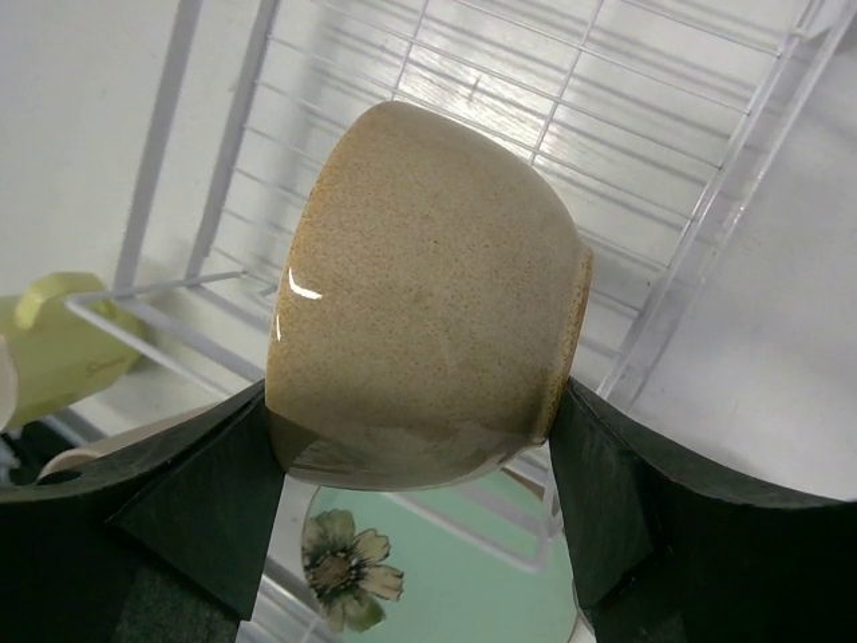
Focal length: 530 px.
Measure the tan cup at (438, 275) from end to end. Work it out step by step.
True size ~ 9.2 cm
Edges: (382, 487), (476, 133)
Apparent size = sqrt((476 - 382)**2 + (487 - 133)**2) = 366 px
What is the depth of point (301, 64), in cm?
34.0
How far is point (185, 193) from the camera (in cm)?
37.9
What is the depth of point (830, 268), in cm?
28.5
